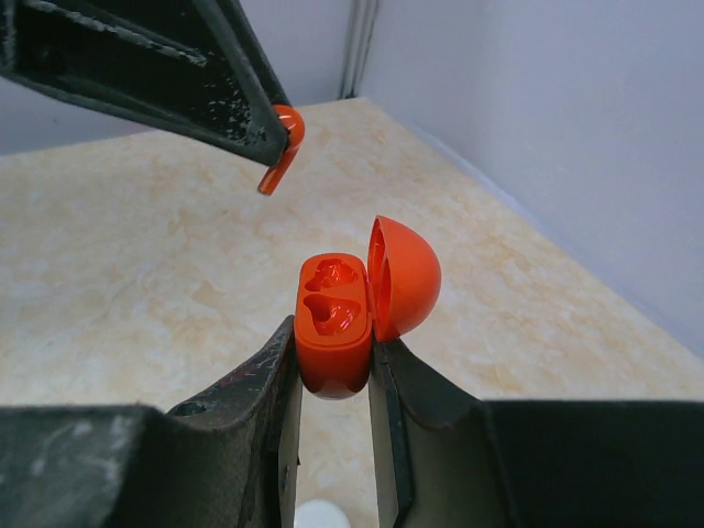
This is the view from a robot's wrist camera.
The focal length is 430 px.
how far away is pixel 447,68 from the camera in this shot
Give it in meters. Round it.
Depth: 0.70 m.

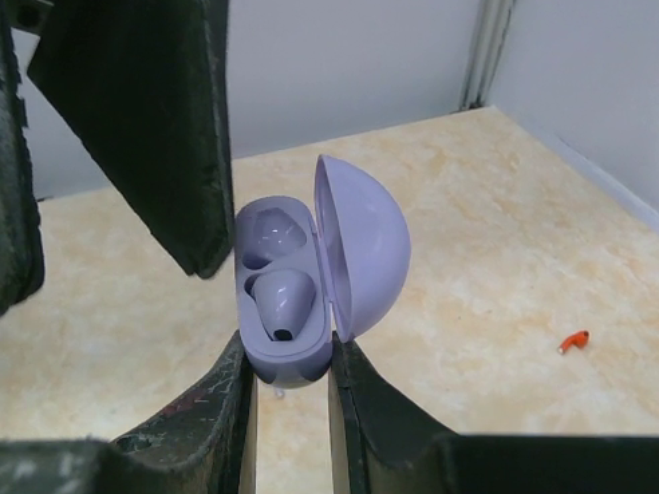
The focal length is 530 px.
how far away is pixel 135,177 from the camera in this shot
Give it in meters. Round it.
Depth: 0.12 m.

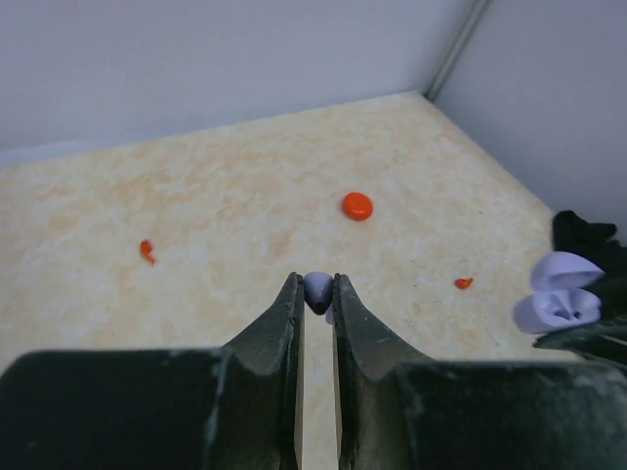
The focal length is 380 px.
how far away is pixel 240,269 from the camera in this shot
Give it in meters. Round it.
Depth: 0.48 m.

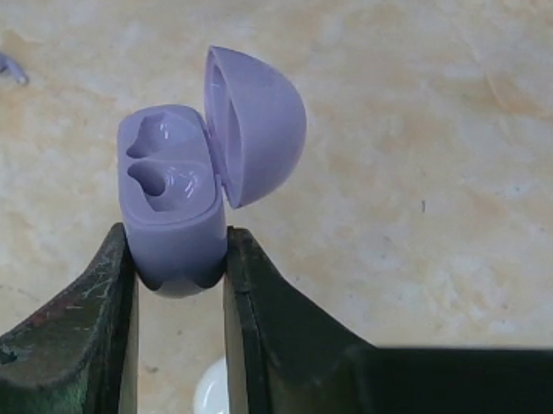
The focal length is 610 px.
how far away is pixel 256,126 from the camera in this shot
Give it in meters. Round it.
Depth: 0.11 m.

